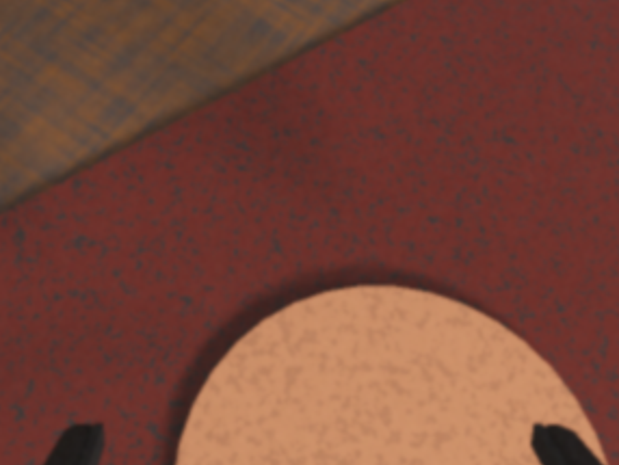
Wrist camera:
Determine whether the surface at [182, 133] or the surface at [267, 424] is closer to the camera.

the surface at [267, 424]

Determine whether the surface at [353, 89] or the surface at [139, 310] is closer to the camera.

the surface at [139, 310]

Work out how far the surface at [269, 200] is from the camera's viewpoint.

18 centimetres

